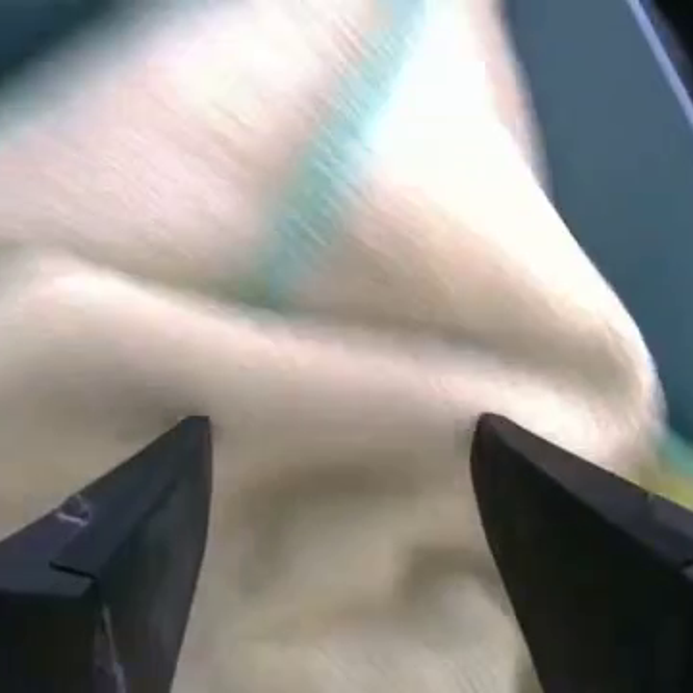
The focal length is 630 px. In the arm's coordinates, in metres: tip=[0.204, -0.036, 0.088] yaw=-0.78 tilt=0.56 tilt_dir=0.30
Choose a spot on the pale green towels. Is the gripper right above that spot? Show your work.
Pale green towels: pixel (260, 385)
Spot straight below the gripper: (351, 451)
Offset right in the image ≈ -0.018 m
Offset up in the image ≈ 0.011 m
Image right, in the arm's axes = (cos(yaw), sin(yaw)) = (cos(-0.78), sin(-0.78)) = (0.711, -0.703)
Image up, in the arm's axes = (-sin(yaw), cos(yaw)) = (0.703, 0.711)
Move = offset right · image right + offset up · image up = -0.018 · (0.711, -0.703) + 0.011 · (0.703, 0.711) = (-0.005, 0.020) m
Goal = tip + move = (0.204, -0.036) + (-0.005, 0.020) = (0.199, -0.016) m
Length of the move = √((-0.005)² + 0.020²) = 0.021 m
Lined up (within 0.02 m)? 0.021 ≥ 0.02, so no
